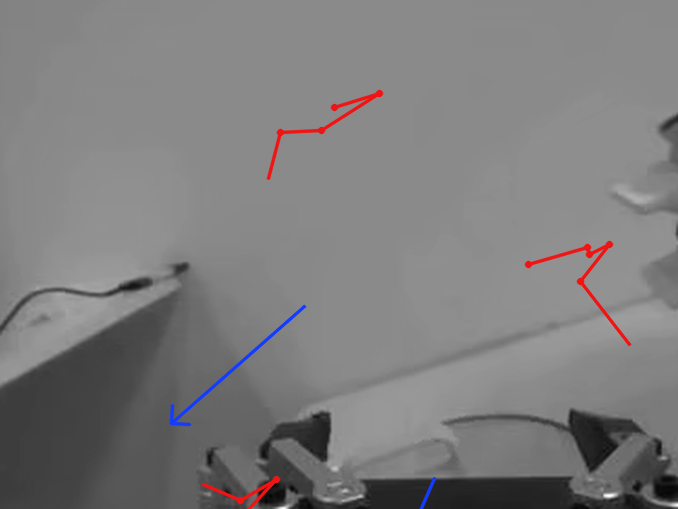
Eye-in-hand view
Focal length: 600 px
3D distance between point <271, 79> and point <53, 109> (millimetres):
265
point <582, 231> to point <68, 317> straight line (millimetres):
573
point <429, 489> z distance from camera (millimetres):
168
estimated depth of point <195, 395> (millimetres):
797
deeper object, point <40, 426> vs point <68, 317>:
point <40, 426>
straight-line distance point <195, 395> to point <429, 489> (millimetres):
673
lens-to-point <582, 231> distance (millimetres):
664
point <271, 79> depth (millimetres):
697
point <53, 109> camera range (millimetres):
756
